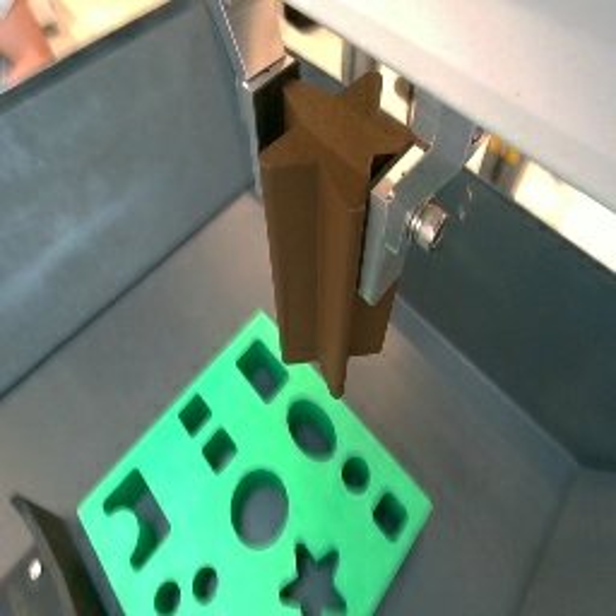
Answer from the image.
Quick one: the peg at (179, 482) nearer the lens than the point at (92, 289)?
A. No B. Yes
B
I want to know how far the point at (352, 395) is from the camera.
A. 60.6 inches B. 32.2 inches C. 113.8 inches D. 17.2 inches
D
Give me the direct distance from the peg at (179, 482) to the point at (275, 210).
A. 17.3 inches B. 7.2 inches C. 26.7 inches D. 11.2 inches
D
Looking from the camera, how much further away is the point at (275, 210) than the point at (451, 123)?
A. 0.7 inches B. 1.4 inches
B
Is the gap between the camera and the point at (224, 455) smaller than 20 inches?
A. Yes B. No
A
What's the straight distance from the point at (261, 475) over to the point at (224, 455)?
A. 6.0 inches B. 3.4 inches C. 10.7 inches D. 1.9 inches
D
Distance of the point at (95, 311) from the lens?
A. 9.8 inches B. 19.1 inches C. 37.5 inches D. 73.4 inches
B
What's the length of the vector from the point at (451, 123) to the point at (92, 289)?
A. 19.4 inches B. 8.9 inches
A
